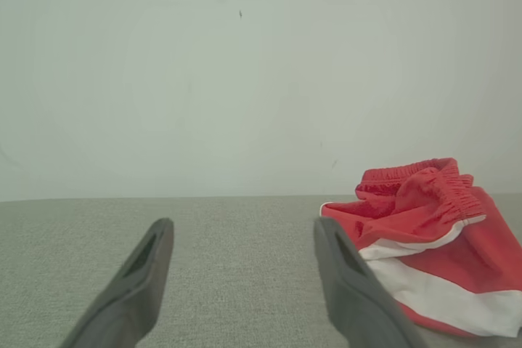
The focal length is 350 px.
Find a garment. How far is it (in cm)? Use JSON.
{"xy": [431, 248], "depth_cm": 28.7}
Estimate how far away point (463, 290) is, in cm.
27.7
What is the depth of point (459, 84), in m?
0.62
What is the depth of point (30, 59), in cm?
54.1
